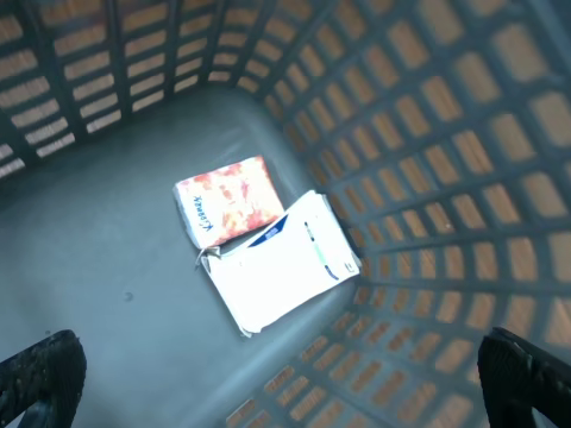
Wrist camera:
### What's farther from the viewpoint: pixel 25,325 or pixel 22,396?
pixel 25,325

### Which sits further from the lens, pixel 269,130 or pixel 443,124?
pixel 269,130

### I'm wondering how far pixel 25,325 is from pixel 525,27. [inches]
13.1 inches

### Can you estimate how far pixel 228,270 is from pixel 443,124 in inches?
7.1 inches

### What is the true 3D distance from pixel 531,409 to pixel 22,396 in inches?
3.9 inches

